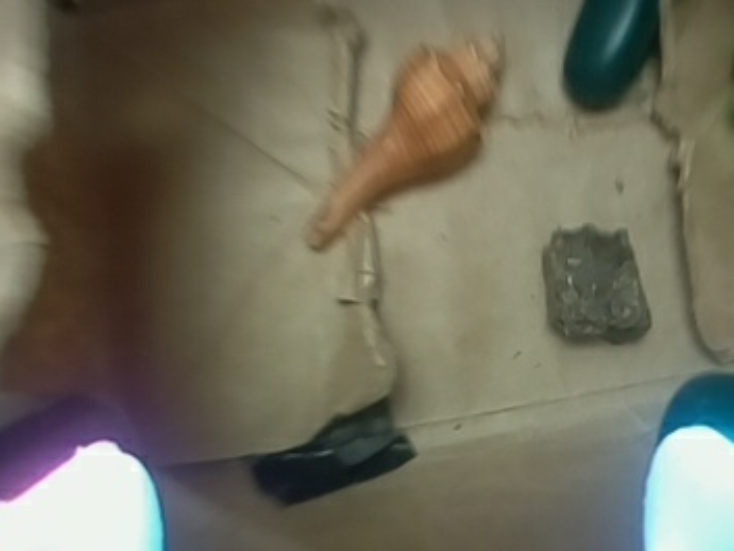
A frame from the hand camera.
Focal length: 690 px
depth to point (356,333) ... 217 millimeters
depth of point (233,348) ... 223 millimeters
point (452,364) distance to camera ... 224 millimeters
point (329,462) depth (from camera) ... 219 millimeters
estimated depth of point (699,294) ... 219 millimeters
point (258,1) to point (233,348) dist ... 114 millimeters
